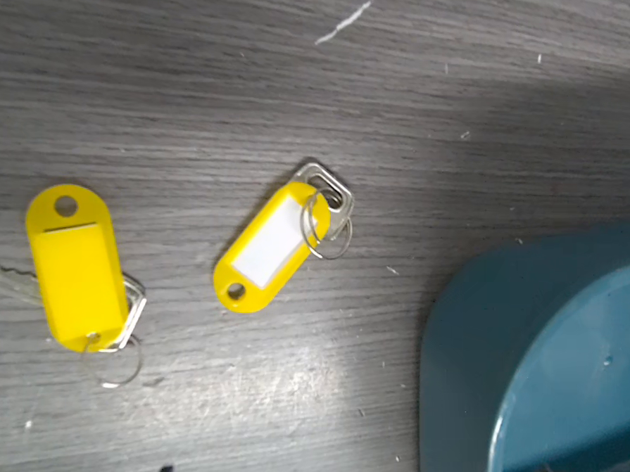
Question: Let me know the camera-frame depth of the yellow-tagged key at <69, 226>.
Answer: 0.139 meters.

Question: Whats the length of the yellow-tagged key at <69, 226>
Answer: 0.049 meters.

